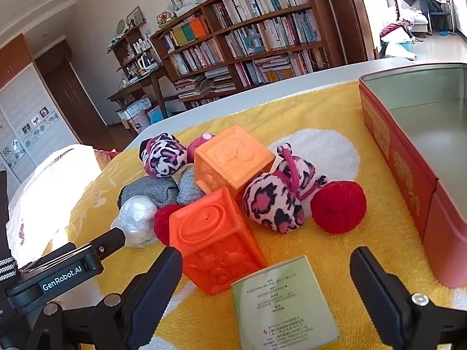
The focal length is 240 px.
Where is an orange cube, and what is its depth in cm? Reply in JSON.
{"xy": [234, 157], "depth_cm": 21.3}
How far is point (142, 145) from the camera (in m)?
0.398
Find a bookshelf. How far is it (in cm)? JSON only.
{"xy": [324, 40], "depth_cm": 120.0}
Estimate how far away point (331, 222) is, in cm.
16.4
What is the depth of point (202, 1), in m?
1.509
